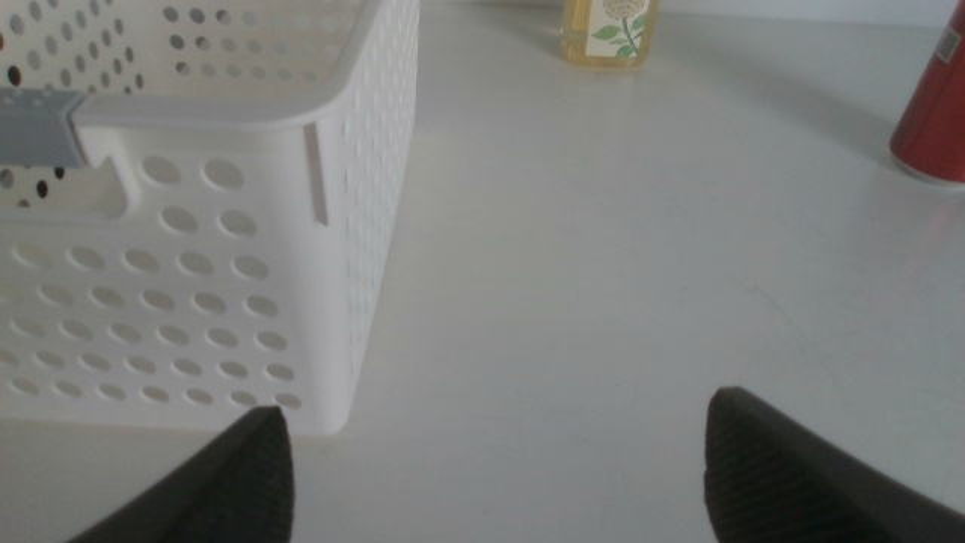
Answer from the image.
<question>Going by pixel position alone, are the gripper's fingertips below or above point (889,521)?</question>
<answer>above</answer>
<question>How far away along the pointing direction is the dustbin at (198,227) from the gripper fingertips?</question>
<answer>3.0 in</answer>
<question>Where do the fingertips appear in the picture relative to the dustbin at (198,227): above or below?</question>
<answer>below</answer>
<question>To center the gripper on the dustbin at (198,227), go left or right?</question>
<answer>left</answer>
